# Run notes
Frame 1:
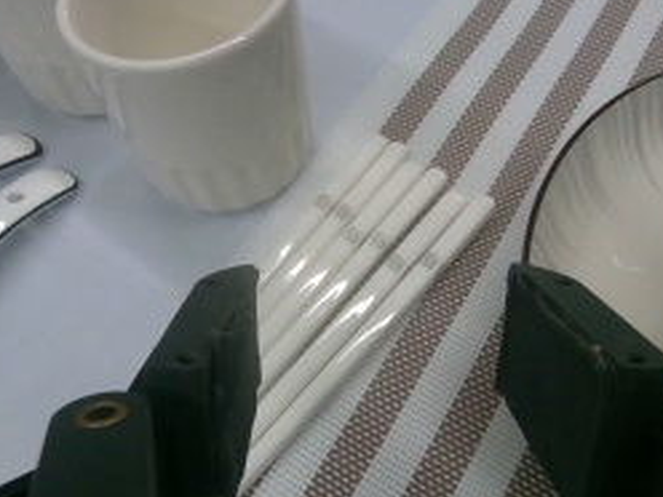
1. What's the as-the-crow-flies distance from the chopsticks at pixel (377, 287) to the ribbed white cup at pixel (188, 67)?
Roughly 8.2cm in a straight line.
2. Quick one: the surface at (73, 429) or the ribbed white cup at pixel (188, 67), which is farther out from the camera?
It would be the ribbed white cup at pixel (188, 67).
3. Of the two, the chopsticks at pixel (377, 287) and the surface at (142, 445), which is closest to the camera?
Should be the surface at (142, 445).
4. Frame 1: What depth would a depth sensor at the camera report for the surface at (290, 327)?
17.1cm, roughly.
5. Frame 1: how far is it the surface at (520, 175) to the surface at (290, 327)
roughly 9.5cm
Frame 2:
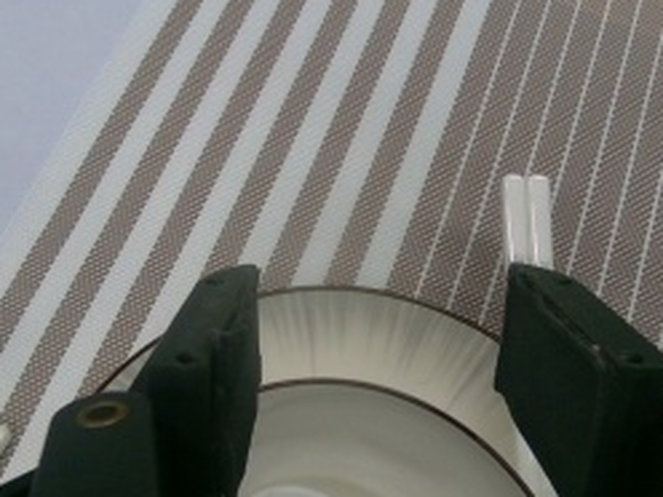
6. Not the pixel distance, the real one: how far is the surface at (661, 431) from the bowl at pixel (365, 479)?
roughly 10.2cm
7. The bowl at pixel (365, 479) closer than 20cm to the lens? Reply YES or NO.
YES
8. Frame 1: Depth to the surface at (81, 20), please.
I'd say 15.9cm.
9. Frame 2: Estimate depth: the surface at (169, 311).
The depth is 21.9cm.
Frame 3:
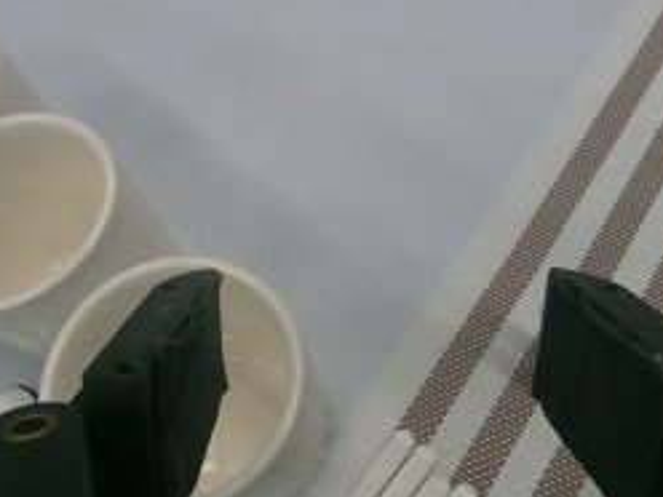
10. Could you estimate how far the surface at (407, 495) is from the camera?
That's 17.2cm.
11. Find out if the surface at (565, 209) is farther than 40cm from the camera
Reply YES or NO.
NO
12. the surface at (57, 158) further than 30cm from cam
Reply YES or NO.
NO
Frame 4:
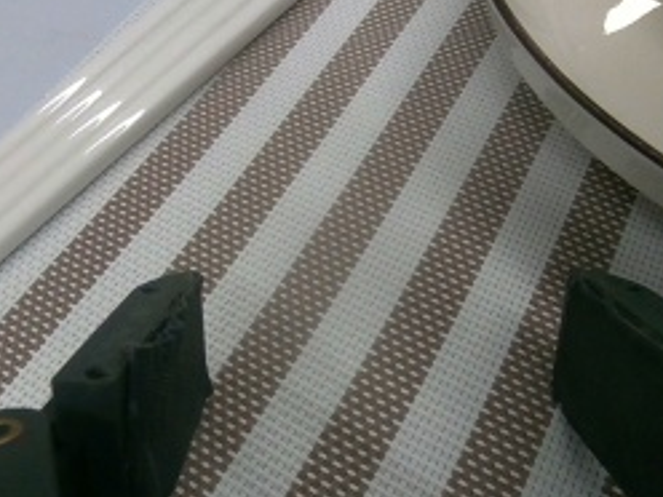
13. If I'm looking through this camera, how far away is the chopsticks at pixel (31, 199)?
The depth is 12.6cm.
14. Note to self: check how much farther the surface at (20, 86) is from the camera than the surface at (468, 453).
by 5.2cm
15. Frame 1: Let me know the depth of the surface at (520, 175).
I'd say 19.9cm.
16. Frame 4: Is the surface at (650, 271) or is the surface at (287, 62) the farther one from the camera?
The surface at (287, 62) is deeper.
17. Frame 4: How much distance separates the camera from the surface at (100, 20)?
That's 16.3cm.
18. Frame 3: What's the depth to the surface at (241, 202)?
Somewhere near 23.3cm.
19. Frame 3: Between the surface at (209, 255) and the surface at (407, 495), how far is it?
That's roughly 11.2cm.
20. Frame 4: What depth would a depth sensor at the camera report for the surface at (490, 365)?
About 10.7cm.
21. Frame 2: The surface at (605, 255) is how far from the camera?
It's 22.3cm away.
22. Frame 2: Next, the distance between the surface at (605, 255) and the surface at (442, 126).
Just about 8.2cm.
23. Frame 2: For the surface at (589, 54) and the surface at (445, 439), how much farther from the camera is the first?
12.1cm.
